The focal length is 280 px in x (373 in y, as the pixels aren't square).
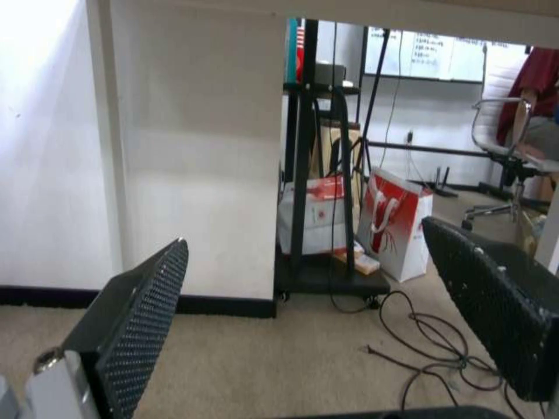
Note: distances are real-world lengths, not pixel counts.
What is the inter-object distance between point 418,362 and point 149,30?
101.9 centimetres

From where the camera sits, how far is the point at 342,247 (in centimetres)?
106.8

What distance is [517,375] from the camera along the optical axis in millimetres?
74

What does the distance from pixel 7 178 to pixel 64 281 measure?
267 mm

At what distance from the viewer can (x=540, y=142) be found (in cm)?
163.5

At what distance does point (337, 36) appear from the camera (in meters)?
2.575

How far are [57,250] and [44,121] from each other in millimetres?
288

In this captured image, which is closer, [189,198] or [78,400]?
[78,400]

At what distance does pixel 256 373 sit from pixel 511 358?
0.737 metres

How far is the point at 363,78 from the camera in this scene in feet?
8.483

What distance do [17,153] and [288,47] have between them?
840 millimetres

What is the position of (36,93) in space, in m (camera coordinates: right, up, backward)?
(-0.655, 0.241, -0.748)

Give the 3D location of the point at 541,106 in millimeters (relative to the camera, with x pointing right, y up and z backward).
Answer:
(1536, 476, -1657)

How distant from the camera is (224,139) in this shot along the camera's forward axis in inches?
31.80

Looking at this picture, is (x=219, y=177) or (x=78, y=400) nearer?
(x=78, y=400)

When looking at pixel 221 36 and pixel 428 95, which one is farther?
pixel 428 95

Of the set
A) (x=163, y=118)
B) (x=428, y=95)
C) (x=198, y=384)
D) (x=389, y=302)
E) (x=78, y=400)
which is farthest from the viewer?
(x=428, y=95)

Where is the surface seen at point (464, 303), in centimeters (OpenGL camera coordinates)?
(6.0, -2.2, -9.3)

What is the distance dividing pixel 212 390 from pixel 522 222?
1.609m

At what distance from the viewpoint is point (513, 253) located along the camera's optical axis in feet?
0.278

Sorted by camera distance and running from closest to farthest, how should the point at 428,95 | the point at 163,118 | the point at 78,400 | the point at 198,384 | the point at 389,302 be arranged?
the point at 78,400
the point at 198,384
the point at 163,118
the point at 389,302
the point at 428,95

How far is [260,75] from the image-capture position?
778 millimetres

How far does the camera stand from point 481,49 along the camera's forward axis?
255.5 cm
